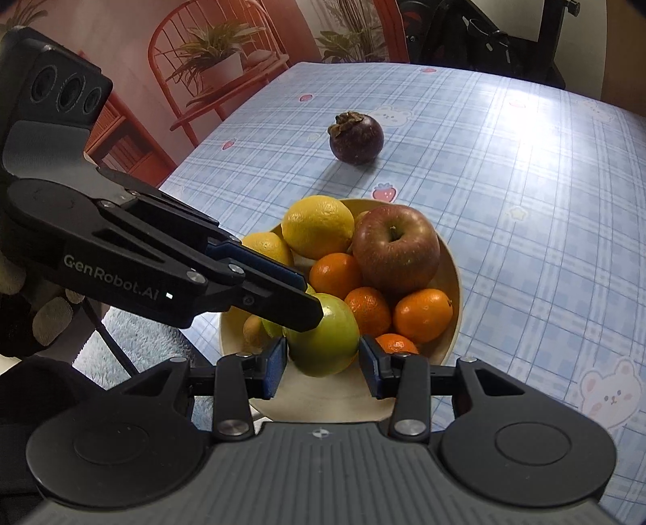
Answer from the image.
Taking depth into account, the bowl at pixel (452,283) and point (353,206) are 11.2 cm apart.
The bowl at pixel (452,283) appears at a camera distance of 19.5 cm.
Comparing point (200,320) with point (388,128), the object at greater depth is point (388,128).
